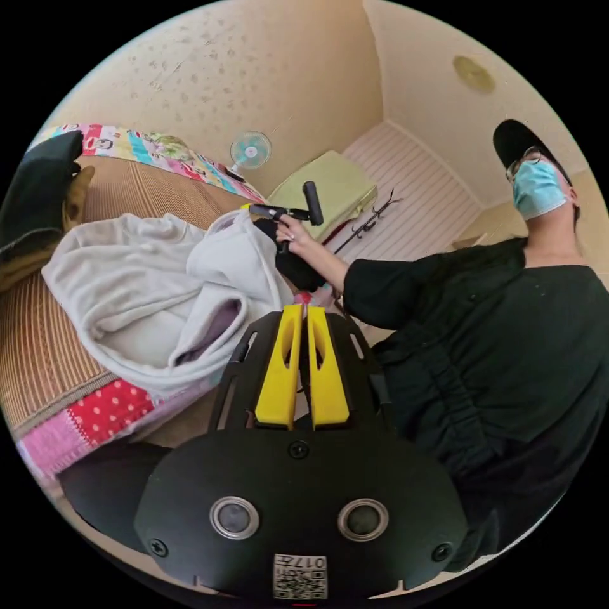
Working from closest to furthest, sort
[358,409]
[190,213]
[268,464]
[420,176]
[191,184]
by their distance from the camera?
[268,464], [358,409], [190,213], [191,184], [420,176]

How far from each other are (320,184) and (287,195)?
0.48 m

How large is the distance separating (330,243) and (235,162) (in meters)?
1.84

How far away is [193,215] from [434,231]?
3.11m

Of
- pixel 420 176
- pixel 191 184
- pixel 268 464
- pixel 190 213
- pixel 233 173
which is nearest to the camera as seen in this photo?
pixel 268 464

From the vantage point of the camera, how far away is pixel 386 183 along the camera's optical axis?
2.25 metres

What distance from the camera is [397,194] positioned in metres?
2.25

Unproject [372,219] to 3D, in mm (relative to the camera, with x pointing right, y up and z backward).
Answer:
(943, 1336, -2308)

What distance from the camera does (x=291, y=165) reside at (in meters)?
1.95

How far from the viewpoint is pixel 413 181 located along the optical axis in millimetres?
2106

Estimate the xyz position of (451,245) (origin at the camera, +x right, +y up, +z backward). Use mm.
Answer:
(2304, 1043, -2195)

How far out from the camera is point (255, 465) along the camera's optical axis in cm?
4.1

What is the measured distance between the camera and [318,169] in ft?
6.81

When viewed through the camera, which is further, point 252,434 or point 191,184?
point 191,184

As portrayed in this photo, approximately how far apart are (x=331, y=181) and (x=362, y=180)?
0.44 meters

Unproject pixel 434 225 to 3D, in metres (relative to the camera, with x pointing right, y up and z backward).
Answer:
(2.012, 1.348, -2.205)

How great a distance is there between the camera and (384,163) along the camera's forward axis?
85.13 inches

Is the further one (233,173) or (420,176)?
(420,176)

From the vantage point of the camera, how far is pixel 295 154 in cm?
179.5

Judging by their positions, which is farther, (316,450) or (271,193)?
(271,193)

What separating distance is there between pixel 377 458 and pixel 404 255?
9.887ft

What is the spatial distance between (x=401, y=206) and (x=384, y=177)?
562mm

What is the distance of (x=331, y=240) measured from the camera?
2723mm
